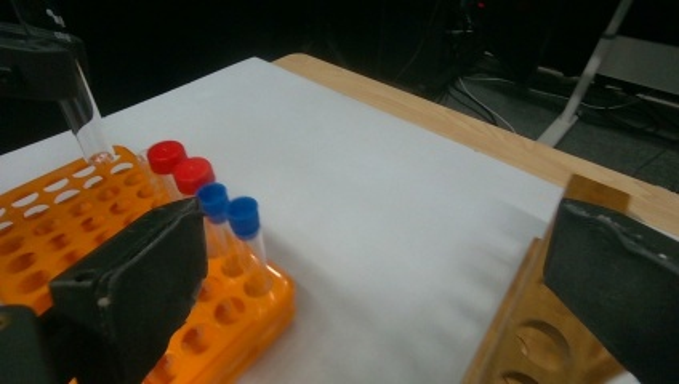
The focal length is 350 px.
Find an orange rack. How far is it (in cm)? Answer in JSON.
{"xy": [69, 208], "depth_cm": 26.8}
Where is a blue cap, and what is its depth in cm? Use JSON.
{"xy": [213, 197], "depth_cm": 18.1}
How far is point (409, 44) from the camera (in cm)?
144.6
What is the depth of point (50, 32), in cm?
16.4
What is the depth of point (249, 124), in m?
0.44
